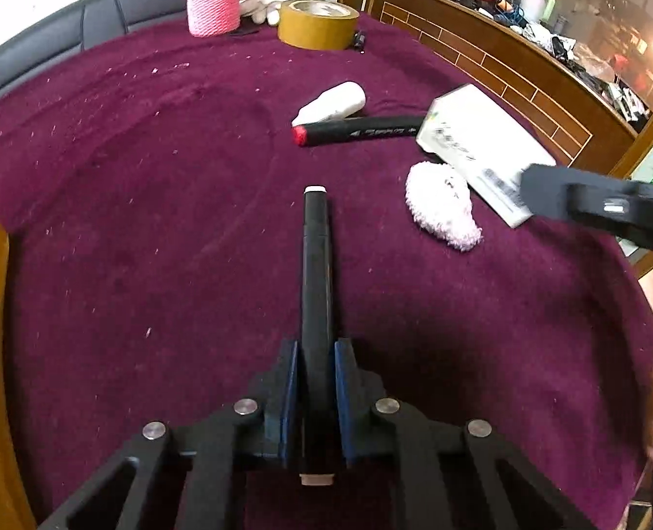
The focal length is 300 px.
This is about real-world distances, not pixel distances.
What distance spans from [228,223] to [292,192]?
0.042 meters

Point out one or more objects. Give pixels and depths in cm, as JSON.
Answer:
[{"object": "white bottle", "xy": [333, 104], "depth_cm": 20.0}, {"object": "pink fuzzy ball", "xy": [443, 213], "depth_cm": 15.1}, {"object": "tape roll", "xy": [318, 23], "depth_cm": 27.5}, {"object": "black marker", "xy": [317, 255], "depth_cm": 14.0}, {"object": "white box", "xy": [474, 147], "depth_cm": 17.5}, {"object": "maroon tabletop", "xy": [148, 177], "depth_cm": 16.5}]

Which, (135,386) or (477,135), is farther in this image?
(477,135)

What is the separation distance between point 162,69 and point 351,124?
0.780 ft

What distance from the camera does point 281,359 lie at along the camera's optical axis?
9.9 cm

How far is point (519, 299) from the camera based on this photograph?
6.30 inches

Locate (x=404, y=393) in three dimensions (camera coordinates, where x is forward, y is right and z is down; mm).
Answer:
(124, 36, 58)

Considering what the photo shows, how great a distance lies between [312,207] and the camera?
15.5 cm

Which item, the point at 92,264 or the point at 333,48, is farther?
the point at 333,48

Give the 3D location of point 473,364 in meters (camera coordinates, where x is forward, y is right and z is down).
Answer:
(0.135, 0.076, 0.051)

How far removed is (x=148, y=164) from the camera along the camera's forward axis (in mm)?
170

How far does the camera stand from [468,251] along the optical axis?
172 mm

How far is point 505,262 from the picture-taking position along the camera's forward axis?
17.3cm

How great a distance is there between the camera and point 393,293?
0.489 ft

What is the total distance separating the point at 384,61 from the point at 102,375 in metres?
0.417

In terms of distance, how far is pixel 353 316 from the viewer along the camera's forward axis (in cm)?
14.0

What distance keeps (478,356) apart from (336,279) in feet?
0.282

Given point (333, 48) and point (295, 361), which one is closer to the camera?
point (295, 361)
